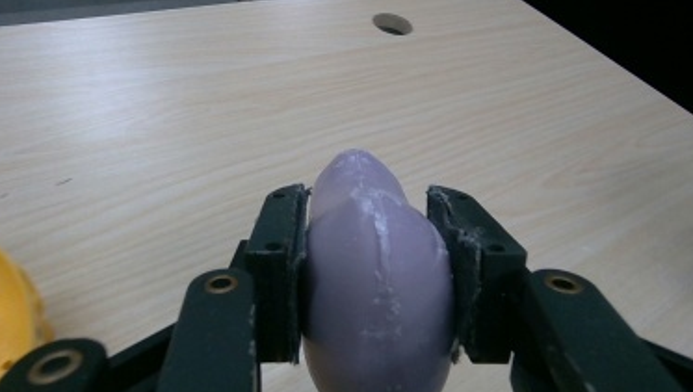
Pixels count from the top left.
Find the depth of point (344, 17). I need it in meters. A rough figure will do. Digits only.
0.47
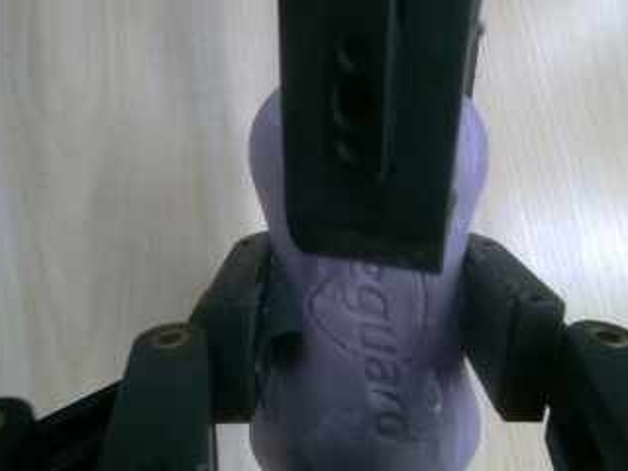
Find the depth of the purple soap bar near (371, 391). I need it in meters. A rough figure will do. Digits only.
0.07
